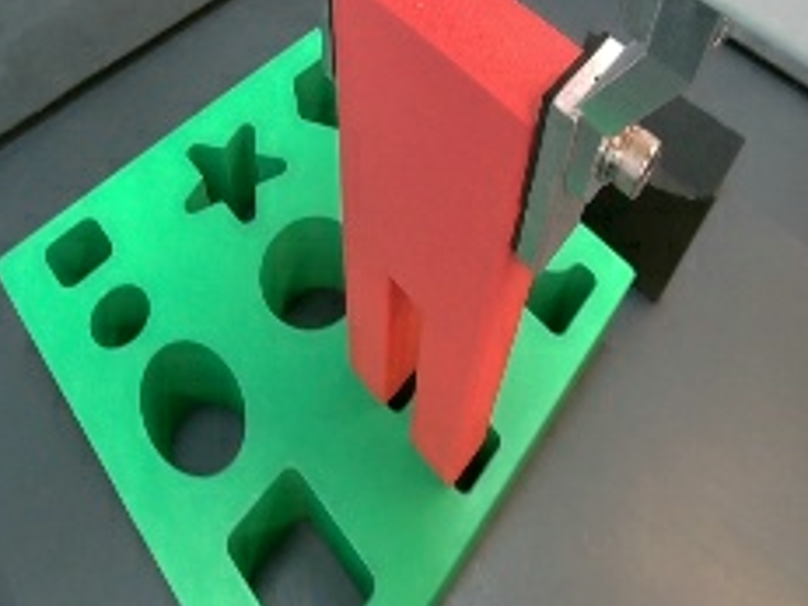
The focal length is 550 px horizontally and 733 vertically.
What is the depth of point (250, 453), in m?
0.227
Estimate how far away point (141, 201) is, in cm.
28.4
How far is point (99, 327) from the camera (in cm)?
25.7
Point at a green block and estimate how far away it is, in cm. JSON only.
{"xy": [173, 292], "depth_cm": 26.0}
